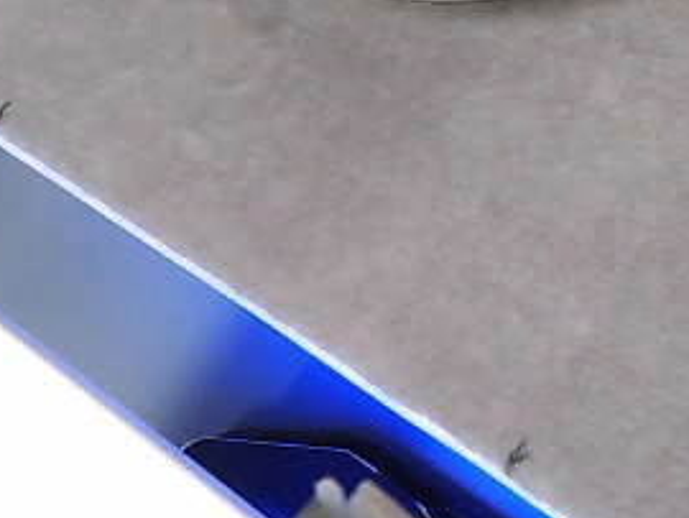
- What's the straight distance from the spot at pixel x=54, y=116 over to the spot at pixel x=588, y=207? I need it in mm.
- approx 187 mm
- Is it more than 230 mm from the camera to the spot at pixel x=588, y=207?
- Yes
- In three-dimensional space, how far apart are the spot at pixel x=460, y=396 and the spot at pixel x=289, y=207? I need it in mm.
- roughly 83 mm
